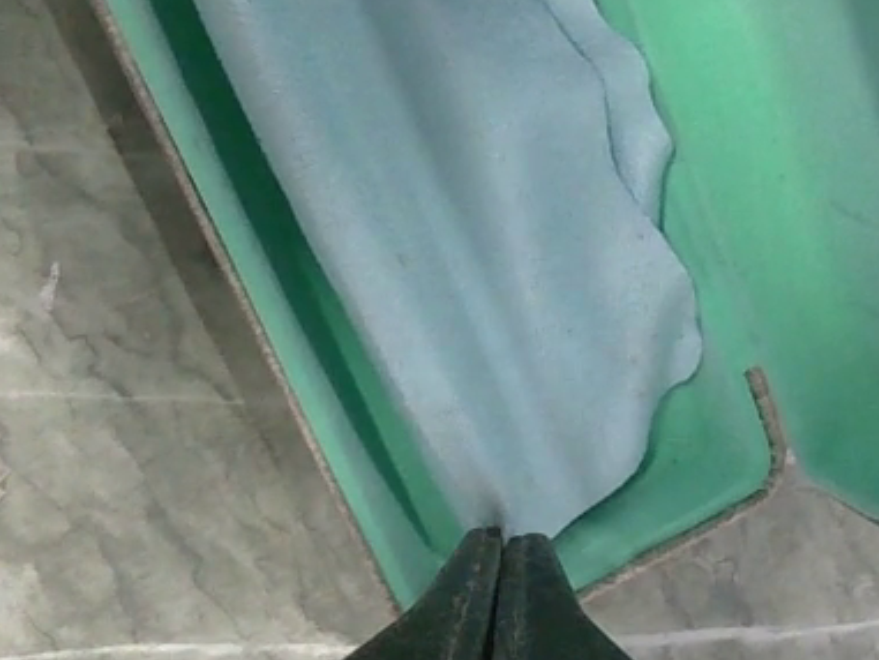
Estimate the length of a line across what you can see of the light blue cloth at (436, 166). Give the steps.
Real size ≈ 5.5 cm
Edges: (305, 232), (642, 64)
Apparent size = √((642 − 305)² + (232 − 64)²) = 377 px
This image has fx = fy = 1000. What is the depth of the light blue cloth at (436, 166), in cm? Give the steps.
Depth = focal length × real size / apparent size = 1000 × 5.5 / 377 = 14.6 cm
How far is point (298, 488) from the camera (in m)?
0.155
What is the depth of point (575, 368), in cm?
15.1
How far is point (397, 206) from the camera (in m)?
0.137
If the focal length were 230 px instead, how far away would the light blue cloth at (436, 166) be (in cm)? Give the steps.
Depth = focal length × real size / apparent size = 230 × 5.5 / 377 = 3.4 cm
